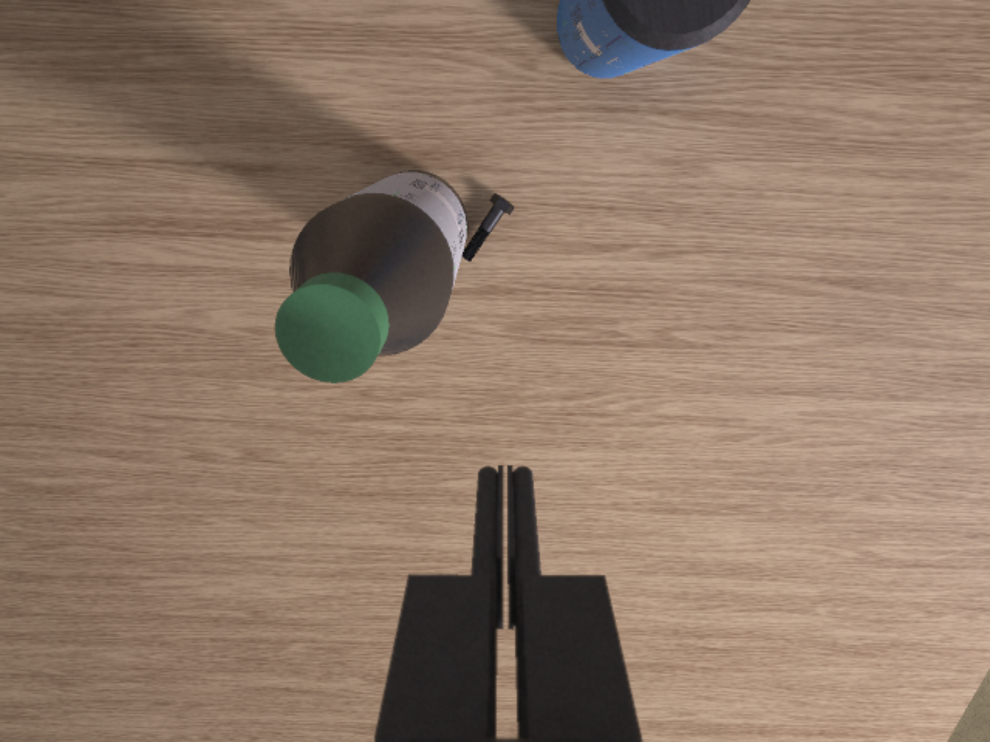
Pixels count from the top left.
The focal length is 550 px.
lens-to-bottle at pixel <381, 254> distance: 18.1 centimetres.
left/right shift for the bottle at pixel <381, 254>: 4.1 centimetres to the left.
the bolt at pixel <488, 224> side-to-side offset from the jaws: 0.9 centimetres to the left.
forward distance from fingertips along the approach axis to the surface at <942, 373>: 21.7 centimetres.
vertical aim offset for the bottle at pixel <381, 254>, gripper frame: 5.3 centimetres up.
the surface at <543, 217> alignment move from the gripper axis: 2.3 centimetres to the right and 4.2 centimetres up.
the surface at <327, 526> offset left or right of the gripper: 13.4 centimetres to the left.
